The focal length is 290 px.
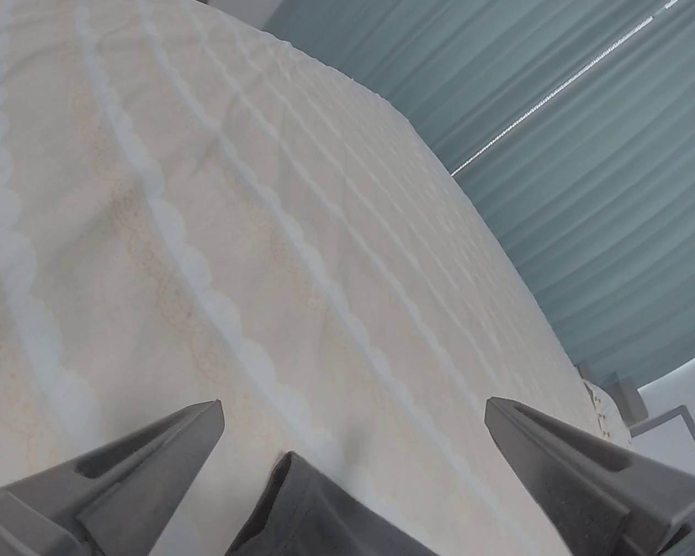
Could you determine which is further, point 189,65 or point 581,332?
point 581,332

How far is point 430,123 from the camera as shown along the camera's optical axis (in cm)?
134.6

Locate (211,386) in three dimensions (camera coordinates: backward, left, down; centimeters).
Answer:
(-11.5, 6.0, 4.8)

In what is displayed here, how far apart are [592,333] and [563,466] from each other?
1821 millimetres

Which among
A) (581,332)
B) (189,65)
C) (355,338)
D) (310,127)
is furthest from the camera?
(581,332)

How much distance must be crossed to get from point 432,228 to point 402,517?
15.81 inches

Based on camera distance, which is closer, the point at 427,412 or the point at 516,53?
the point at 427,412

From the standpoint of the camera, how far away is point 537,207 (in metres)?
1.234

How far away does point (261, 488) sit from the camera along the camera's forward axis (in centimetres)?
10.5

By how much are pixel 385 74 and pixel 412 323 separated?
1.614m

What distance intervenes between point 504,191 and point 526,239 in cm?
27.0

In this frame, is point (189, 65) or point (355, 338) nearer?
point (355, 338)

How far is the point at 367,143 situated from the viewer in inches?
18.29

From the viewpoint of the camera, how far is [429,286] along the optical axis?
12.82 inches

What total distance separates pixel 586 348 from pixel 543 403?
135.3 cm

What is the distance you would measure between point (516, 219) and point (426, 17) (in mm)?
1177

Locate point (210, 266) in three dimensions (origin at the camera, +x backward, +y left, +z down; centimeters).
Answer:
(-14.5, 7.3, -0.6)

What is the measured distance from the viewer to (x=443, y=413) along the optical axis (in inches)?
8.73

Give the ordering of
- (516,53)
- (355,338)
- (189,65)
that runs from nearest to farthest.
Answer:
(355,338)
(189,65)
(516,53)

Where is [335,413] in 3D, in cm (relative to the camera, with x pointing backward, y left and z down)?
(-15.4, 0.7, 7.7)

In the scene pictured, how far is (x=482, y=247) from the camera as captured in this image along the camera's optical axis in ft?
2.306

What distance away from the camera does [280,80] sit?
0.355 meters

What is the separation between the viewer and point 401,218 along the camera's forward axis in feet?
1.234
